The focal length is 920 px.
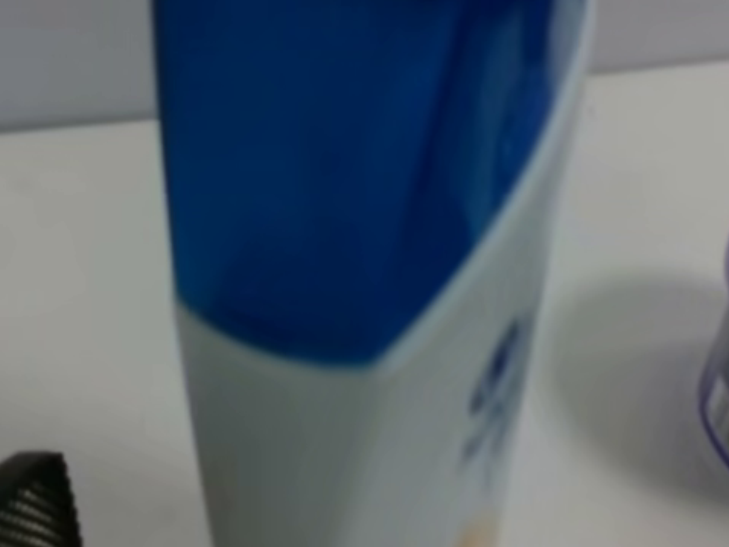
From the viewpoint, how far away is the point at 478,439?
3.81 inches

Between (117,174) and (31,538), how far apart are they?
200 mm

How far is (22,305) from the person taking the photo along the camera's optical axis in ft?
0.814

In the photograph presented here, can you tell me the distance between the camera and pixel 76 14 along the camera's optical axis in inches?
11.33

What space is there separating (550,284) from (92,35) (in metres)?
0.162

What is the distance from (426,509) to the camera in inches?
3.73

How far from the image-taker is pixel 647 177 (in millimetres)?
303

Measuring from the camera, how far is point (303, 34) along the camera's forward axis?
2.60 inches

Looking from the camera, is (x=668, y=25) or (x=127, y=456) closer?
(x=127, y=456)

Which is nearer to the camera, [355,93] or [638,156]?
[355,93]

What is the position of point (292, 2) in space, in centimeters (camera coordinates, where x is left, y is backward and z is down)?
(0.5, -6.5, -1.9)

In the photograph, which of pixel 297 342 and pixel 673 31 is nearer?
pixel 297 342

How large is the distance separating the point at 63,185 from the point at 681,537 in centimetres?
20.0

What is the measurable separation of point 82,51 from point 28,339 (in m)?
0.104

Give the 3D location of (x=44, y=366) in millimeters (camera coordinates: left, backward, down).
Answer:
(79, -233, 23)

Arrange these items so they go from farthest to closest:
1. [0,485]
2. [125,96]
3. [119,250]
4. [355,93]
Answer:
1. [125,96]
2. [119,250]
3. [0,485]
4. [355,93]

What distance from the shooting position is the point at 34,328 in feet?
0.795

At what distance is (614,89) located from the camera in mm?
342

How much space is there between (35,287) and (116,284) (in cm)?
2.1

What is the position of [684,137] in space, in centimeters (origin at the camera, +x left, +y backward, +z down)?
(-11.1, -32.1, -4.7)

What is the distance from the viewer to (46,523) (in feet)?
0.354

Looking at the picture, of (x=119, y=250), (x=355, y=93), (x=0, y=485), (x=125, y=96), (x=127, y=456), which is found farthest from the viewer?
(x=125, y=96)

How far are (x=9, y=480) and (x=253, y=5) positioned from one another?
64mm
